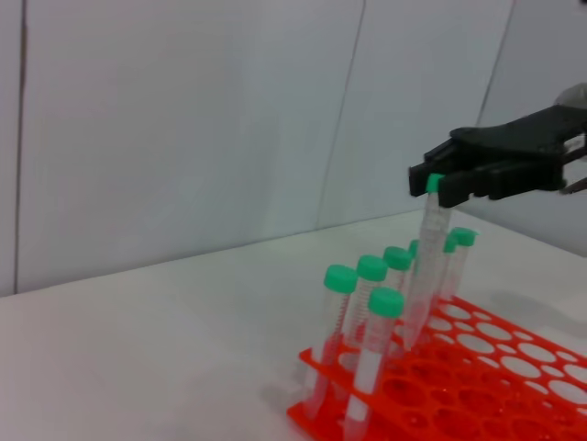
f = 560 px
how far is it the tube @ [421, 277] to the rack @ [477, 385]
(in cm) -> Roughly 8.2cm in a straight line.
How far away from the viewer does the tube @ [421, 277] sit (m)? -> Maybe 0.400m.
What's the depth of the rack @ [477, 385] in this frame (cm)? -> Around 38.9cm.
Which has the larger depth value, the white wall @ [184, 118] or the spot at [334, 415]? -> The white wall @ [184, 118] is further.
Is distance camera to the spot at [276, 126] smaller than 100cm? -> Yes.
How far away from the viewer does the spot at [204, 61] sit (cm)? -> 54.5cm, roughly.
